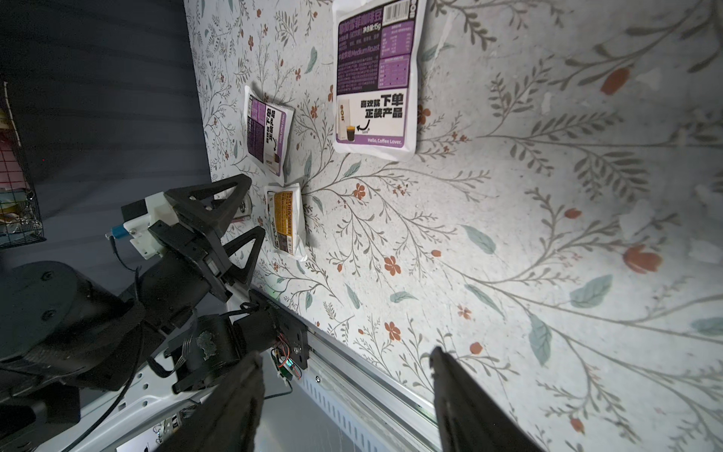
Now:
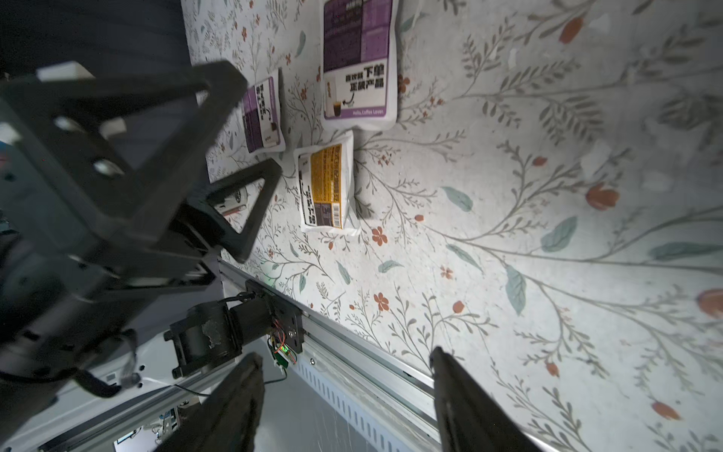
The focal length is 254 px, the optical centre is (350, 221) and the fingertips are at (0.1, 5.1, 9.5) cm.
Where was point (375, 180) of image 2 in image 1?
[390, 208]
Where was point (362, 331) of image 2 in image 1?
[371, 357]
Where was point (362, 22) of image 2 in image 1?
[380, 48]
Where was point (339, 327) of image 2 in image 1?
[347, 349]
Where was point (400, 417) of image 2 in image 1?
[408, 446]
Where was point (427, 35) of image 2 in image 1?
[452, 68]
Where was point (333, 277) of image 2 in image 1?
[341, 299]
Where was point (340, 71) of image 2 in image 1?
[355, 96]
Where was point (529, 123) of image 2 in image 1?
[562, 173]
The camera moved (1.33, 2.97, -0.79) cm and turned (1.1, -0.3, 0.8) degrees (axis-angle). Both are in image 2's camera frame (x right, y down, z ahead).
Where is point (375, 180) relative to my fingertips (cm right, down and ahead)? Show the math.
Same point in image 1: (390, 208)
Lens distortion: small
Corrected for the turn = (390, 208) rotated by (-1.1, 0.3, -0.8) degrees = (391, 212)
Parallax in y = 212 − 180 = 32 px
Pixels from centre = 212 − 221 = -9 px
Depth = (focal length × move down − pixels from centre × move ahead) ÷ parallax = (254 × 2.97 − (-9) × (-0.79)) ÷ 32 = (754.38 − 7.11) ÷ 32 = 747.27 ÷ 32 = 23.4 cm
Right of the camera ≈ 2.3 cm
Down from the camera ≈ -3.6 cm
Offset = (right, down, depth) − fingertips = (2.3, -3.6, 23.4) − (0.1, 5.1, 9.5) = (2.2, -8.7, 13.9) cm
Between the fingers? no
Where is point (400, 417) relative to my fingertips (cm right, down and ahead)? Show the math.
Same point in image 1: (408, 446)
Lens distortion: small
Corrected for the turn = (408, 446) rotated by (-1.1, 0.3, -0.8) degrees = (414, 454)
Parallax in y = 454 − 417 = 37 px
Pixels from centre = 454 − 221 = 233 px
Depth = (focal length × move down − pixels from centre × move ahead) ÷ parallax = (254 × 2.97 − 233 × (-0.79)) ÷ 37 = (754.38 − (-184.07)) ÷ 37 = 938.45 ÷ 37 = 25.4 cm
Right of the camera ≈ 5.0 cm
Down from the camera ≈ 18.3 cm
Offset = (right, down, depth) − fingertips = (5.0, 18.3, 25.4) − (0.1, 5.1, 9.5) = (4.9, 13.2, 15.9) cm
Between the fingers? no
